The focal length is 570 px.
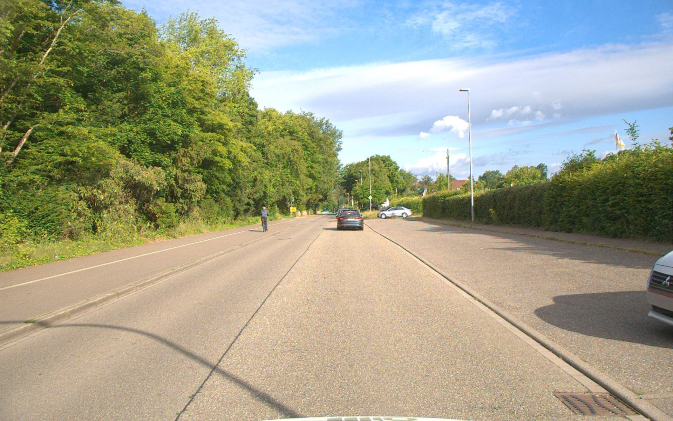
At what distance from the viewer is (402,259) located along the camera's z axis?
16732mm

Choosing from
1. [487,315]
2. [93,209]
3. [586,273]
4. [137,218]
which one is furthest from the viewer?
[137,218]

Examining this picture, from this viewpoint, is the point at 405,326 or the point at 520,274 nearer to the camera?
the point at 405,326

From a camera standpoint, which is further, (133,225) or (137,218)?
(137,218)

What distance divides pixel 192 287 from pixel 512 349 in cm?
729

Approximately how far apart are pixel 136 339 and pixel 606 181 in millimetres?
17412

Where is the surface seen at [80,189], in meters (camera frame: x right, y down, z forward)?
(-10.43, -0.67, 22.54)

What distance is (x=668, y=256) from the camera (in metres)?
6.62

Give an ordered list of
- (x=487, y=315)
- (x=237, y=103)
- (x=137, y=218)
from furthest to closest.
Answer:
(x=237, y=103)
(x=137, y=218)
(x=487, y=315)

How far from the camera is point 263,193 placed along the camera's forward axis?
2477 inches

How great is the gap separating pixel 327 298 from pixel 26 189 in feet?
51.8

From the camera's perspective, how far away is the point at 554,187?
78.8 ft

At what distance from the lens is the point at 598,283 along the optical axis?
10.4 m

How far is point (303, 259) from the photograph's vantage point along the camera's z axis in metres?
16.8

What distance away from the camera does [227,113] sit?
5038cm

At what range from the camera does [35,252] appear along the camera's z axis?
16626mm

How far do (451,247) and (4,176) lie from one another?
1545cm

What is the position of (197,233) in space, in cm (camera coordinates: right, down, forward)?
(-895, 154, 3494)

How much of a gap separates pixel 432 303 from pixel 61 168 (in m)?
20.0

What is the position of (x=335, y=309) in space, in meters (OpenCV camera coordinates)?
(-0.10, 1.46, 8.49)

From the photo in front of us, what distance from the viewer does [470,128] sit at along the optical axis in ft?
119

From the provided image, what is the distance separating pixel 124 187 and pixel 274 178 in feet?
124

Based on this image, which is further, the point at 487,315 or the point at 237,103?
the point at 237,103
